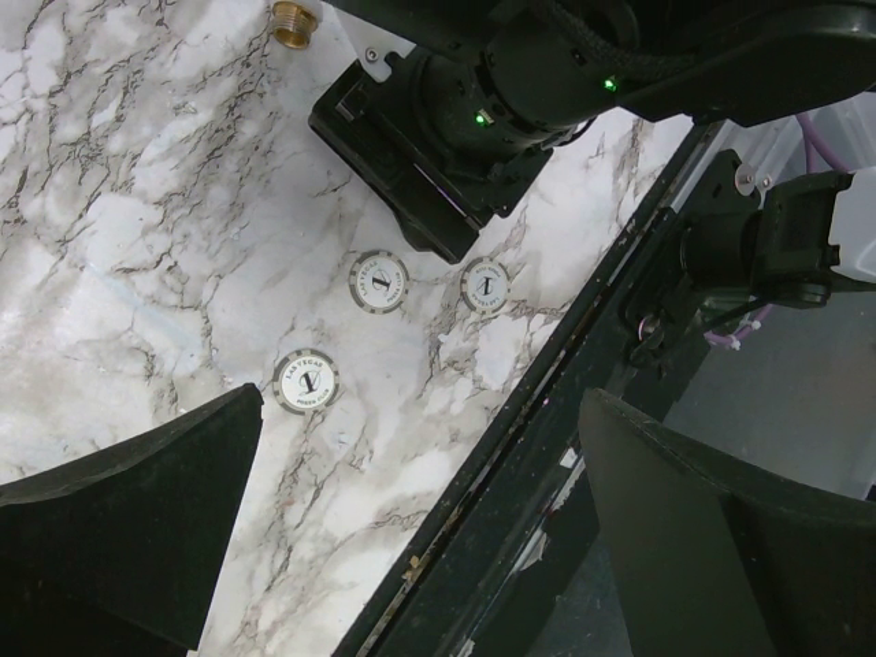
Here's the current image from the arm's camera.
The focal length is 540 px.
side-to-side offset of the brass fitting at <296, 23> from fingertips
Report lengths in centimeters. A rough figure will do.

Roughly 7 cm left.

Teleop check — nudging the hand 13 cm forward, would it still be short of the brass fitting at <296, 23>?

Yep

